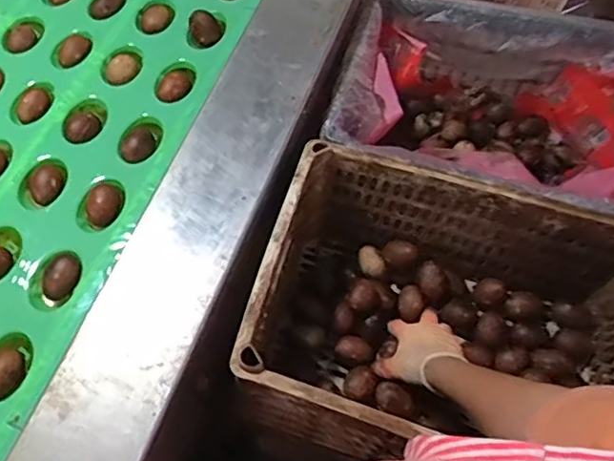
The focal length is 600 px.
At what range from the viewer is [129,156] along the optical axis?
0.694m

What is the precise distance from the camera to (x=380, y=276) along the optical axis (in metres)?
0.846

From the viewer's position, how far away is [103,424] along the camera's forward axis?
54.4 cm

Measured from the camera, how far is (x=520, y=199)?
71.1 cm

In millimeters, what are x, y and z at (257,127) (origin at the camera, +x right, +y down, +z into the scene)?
(-59, -122, 699)

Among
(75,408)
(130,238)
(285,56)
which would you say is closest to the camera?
(75,408)

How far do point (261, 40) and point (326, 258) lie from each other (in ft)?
1.048

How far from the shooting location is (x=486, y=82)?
0.954 m

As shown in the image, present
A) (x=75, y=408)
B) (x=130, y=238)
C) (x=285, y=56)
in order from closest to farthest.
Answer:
(x=75, y=408), (x=130, y=238), (x=285, y=56)

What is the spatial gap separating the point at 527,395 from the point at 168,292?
343mm

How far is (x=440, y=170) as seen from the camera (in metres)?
0.725

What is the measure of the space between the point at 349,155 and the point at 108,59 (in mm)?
346

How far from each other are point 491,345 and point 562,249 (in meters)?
0.150

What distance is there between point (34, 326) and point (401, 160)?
45.5 centimetres

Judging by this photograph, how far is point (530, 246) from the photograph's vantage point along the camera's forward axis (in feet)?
2.539

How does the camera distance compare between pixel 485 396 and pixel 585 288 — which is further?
pixel 585 288

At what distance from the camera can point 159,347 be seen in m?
0.577

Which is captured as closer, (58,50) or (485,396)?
(485,396)

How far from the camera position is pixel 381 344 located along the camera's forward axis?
80.2 cm

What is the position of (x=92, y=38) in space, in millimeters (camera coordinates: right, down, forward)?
(-293, -263, 777)

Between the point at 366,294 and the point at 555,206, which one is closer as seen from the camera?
the point at 555,206

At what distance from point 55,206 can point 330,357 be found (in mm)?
401

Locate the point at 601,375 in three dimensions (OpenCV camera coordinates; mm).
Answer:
(351, 172, 783)
